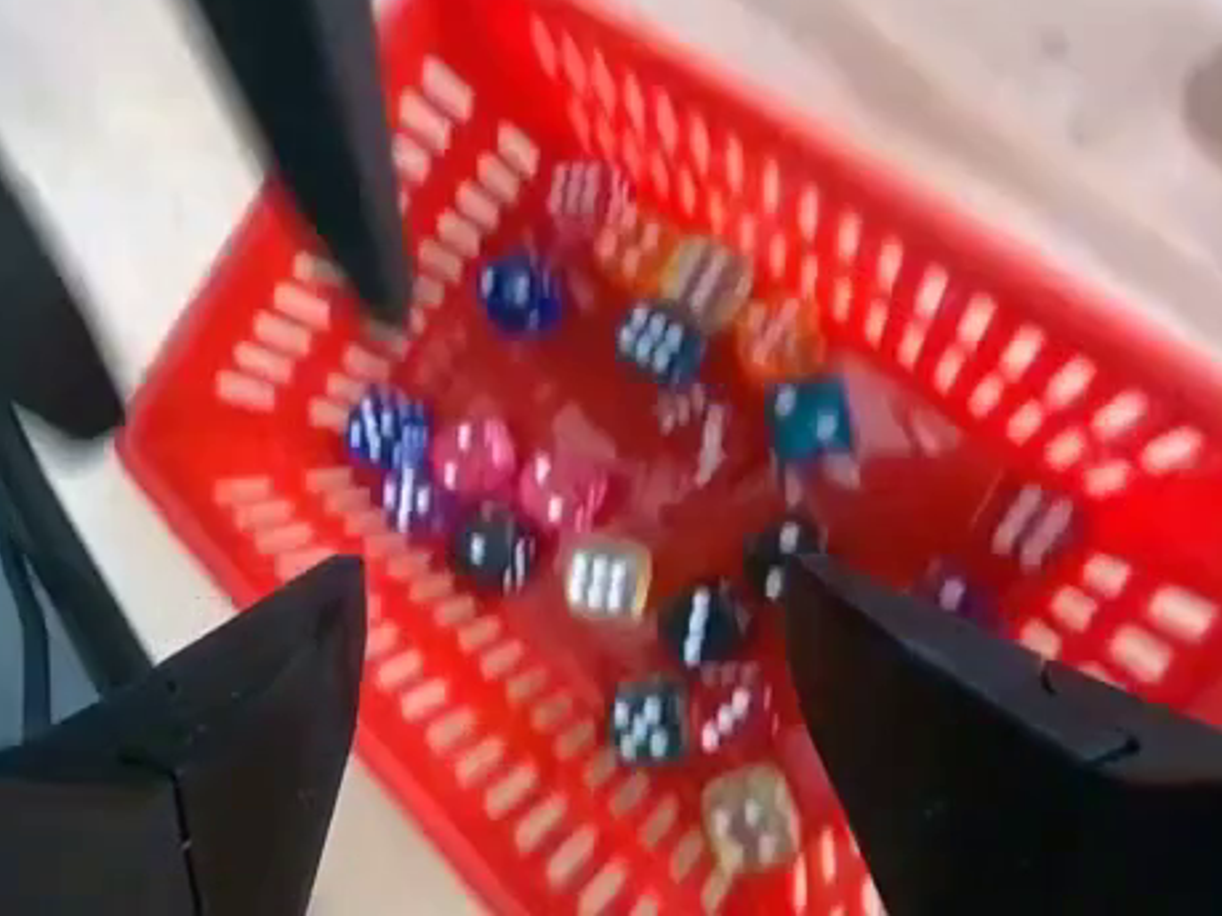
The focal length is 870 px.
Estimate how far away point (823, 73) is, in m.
0.171
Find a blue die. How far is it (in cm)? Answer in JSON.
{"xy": [810, 422], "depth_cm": 15.5}
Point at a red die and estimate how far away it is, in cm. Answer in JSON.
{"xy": [472, 454], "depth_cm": 18.4}
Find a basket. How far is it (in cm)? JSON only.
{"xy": [1039, 411], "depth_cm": 12.7}
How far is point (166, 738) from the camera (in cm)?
6.2
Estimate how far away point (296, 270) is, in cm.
16.5
